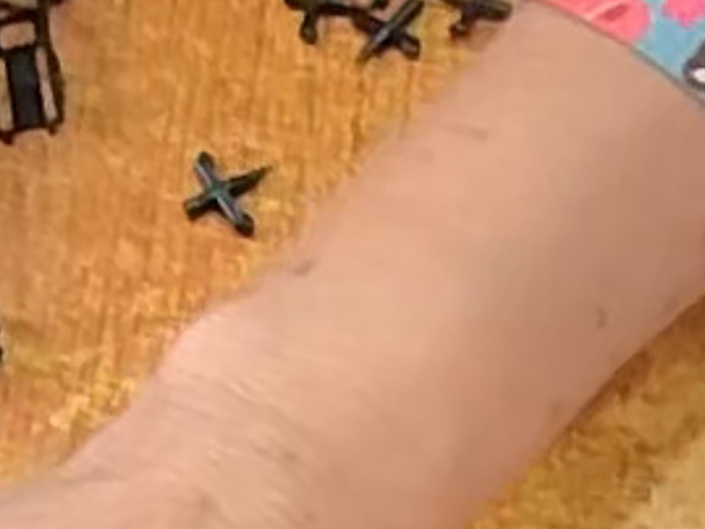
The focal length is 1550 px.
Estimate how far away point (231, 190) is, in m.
0.344
